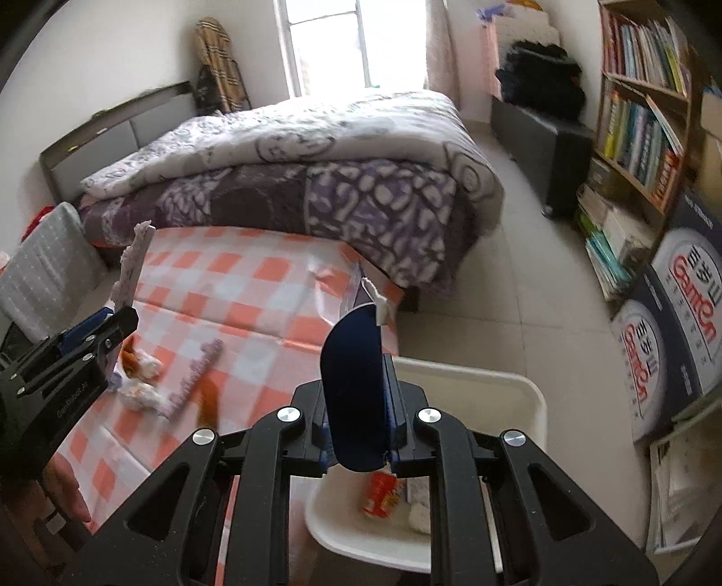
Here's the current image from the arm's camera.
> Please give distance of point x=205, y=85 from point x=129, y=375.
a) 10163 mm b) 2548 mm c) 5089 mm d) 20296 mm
b
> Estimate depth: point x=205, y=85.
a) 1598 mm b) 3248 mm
a
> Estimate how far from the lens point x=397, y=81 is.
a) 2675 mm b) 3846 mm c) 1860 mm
c
